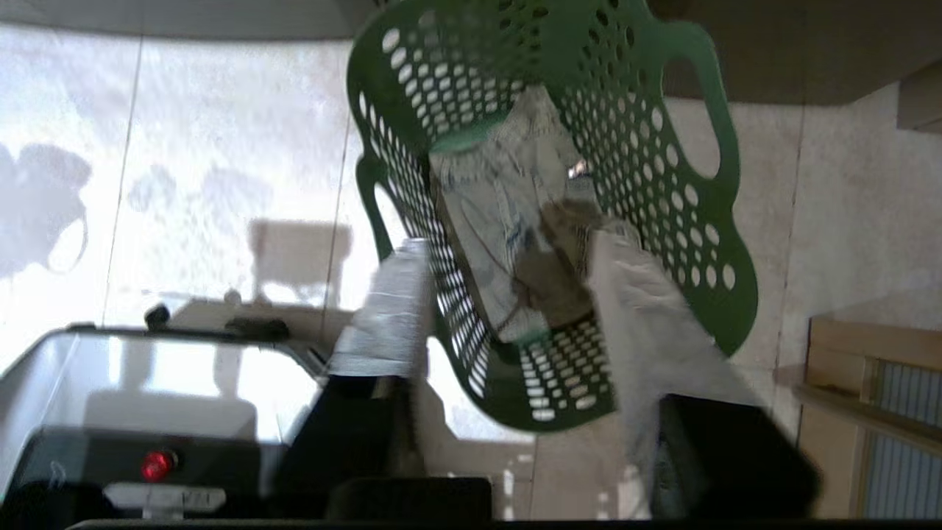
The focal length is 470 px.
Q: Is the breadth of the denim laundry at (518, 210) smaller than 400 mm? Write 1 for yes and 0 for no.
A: 1
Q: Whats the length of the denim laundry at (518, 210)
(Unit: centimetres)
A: 28.8
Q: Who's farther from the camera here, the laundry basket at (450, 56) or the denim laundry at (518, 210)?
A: denim laundry
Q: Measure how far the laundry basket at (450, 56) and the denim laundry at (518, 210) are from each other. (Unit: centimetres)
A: 22.3
